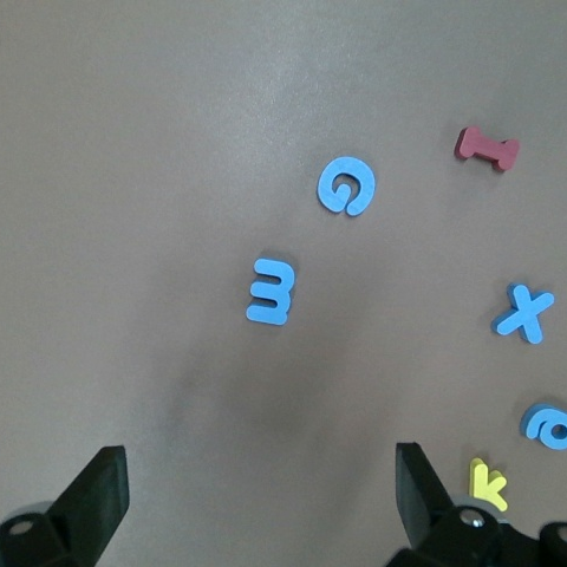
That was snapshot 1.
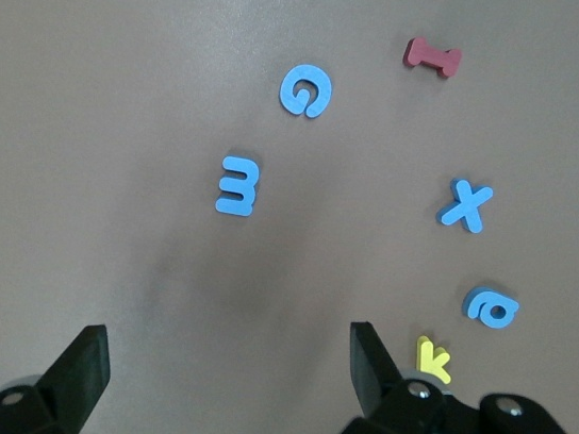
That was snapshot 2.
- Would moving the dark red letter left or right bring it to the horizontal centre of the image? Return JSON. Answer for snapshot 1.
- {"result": "left"}
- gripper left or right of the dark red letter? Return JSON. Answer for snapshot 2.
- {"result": "left"}
